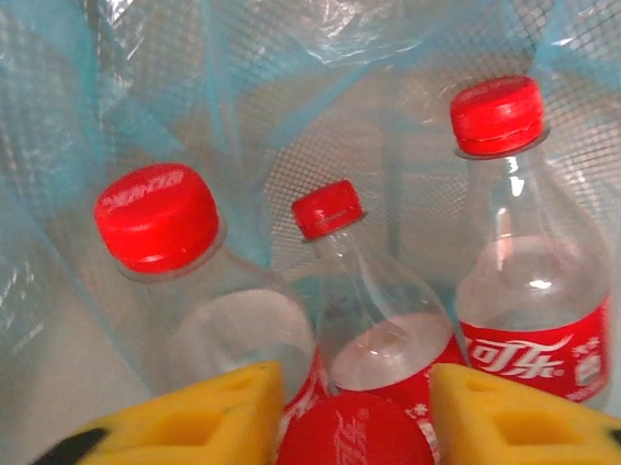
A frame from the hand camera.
- In a depth map where nearer surfaces are rendered brighter, which of the tall bottle @ (538,312) or the red cap @ (353,455) would appear brighter?
= the red cap
- If the red cap @ (353,455) were pushed straight away from the tall bottle @ (538,312), which way would it move from the camera's view, right or left?
= left
- If the left and right halves of the photo were swapped, would the tall bottle @ (538,312) end up in the right half?
= no
